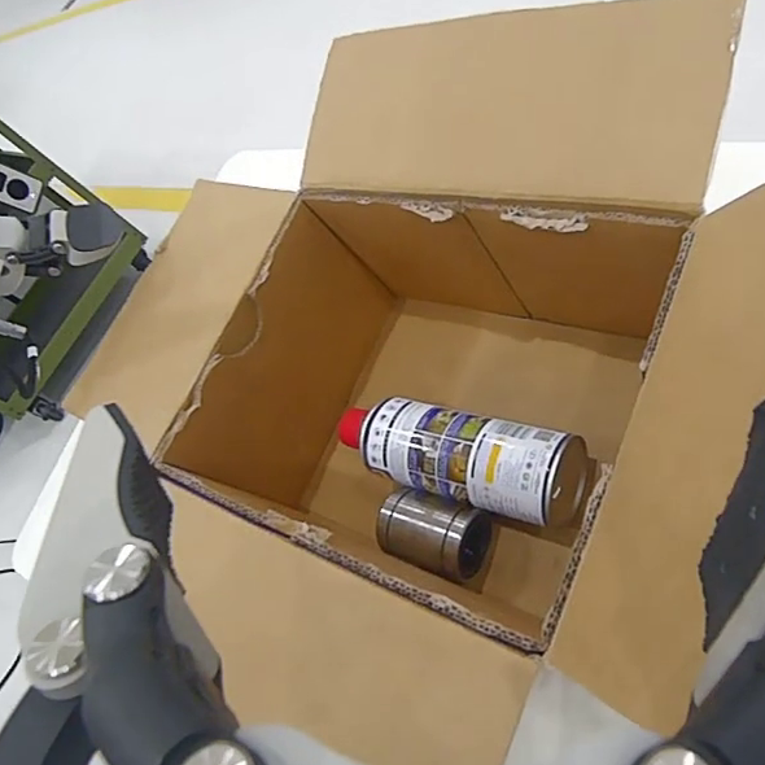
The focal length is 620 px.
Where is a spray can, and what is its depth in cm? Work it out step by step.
Pixel: (520, 471)
Edge pixels: (453, 500), (472, 414)
Size in the image = sqrt((472 - 453)^2 + (500 - 414)^2) = 88 px
Real size ≈ 6.1 cm
Distance from the camera = focal length * real size / size in the image = 620 * 6.1 / 88 = 43.0 cm
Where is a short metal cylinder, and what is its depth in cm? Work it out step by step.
Pixel: (445, 537)
Edge pixels: (378, 519), (490, 552)
Size in the image = sqrt((490 - 378)^2 + (552 - 519)^2) = 117 px
Real size ≈ 8.3 cm
Distance from the camera = focal length * real size / size in the image = 620 * 8.3 / 117 = 44.0 cm
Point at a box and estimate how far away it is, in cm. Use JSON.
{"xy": [497, 234], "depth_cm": 41.2}
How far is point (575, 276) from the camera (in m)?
0.42
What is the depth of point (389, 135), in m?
0.43
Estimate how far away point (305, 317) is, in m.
0.50
